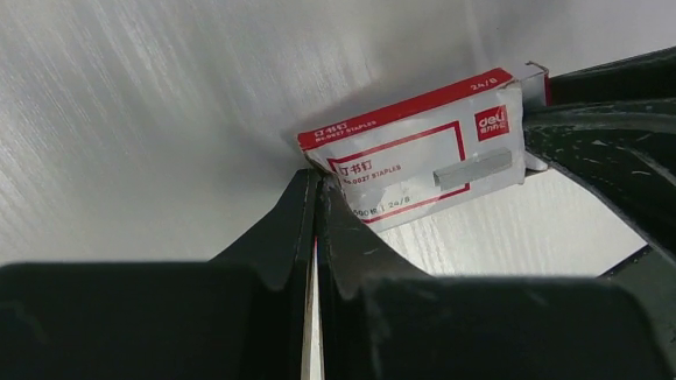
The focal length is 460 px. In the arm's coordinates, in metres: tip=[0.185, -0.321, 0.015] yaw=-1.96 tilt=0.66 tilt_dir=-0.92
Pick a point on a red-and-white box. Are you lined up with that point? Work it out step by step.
Red-and-white box: at (416, 150)
Going straight down, the gripper lands at: (312, 182)
Error right in the image ≈ 0.027 m
Error up in the image ≈ 0.014 m
Image right, in the arm's axes = (cos(yaw), sin(yaw)) = (cos(-1.96), sin(-1.96)) = (-0.379, -0.925)
Image up, in the arm's axes = (-sin(yaw), cos(yaw)) = (0.925, -0.379)
Move = error right × image right + error up × image up = 0.027 × (-0.379, -0.925) + 0.014 × (0.925, -0.379) = (0.003, -0.030) m
Target = tip + move = (0.185, -0.321) + (0.003, -0.030) = (0.188, -0.351) m
Length of the move = √(0.003² + (-0.030)²) = 0.030 m
Lined up (within 0.02 m)? 0.030 ≥ 0.02, so no
